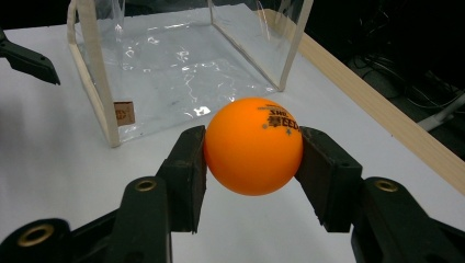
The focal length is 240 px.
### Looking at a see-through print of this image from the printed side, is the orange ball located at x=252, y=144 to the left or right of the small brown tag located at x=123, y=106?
right

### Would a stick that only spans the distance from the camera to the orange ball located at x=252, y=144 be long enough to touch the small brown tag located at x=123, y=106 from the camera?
no

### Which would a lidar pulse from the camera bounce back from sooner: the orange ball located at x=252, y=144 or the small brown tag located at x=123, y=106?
the orange ball

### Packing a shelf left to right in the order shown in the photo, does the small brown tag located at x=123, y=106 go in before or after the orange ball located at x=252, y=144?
before

